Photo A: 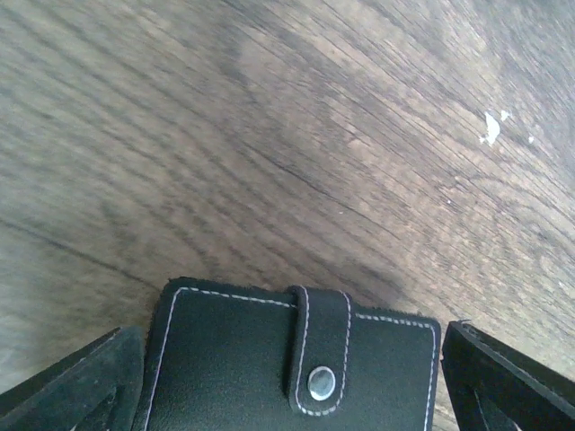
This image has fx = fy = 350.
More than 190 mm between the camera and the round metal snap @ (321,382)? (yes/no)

No.

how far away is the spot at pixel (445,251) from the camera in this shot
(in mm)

167 mm.

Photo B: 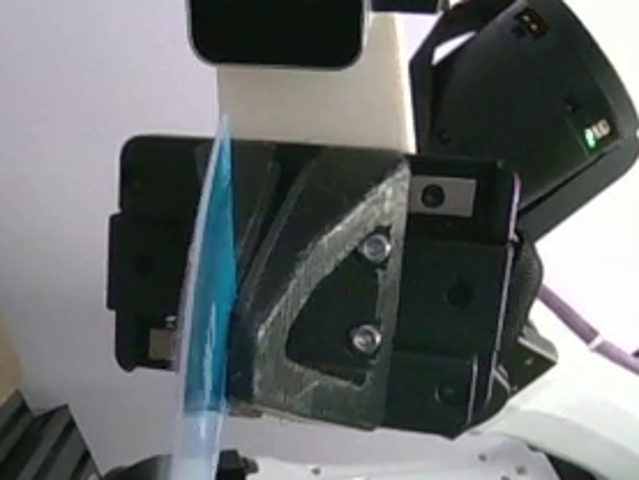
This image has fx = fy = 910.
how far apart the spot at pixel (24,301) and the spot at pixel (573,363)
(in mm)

490 mm.

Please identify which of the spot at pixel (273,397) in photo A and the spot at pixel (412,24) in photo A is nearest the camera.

The spot at pixel (273,397) in photo A.

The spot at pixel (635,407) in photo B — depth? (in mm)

457 mm.

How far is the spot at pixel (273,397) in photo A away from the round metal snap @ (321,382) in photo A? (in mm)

15 mm.

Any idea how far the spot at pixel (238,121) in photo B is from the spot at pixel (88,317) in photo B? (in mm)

562 mm.

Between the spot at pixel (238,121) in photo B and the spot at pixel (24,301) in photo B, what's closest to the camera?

The spot at pixel (238,121) in photo B.

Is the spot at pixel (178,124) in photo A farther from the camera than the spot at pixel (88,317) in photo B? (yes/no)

No.

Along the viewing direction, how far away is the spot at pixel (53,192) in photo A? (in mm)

102 mm.

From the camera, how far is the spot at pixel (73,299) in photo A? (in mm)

104 mm.

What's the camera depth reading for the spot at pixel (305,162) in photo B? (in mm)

215 mm.

